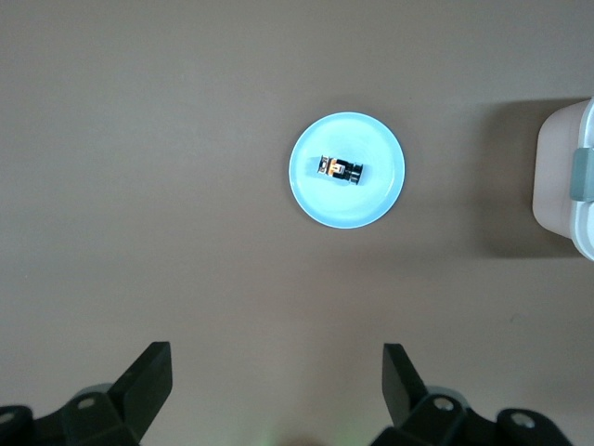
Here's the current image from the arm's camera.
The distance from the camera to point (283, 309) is 0.648 meters.
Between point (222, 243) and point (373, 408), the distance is 0.419 meters.
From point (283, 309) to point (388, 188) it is 0.281 meters.
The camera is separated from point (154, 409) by 0.133 meters.
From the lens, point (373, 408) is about 0.675 meters away.
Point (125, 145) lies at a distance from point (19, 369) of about 0.488 meters.
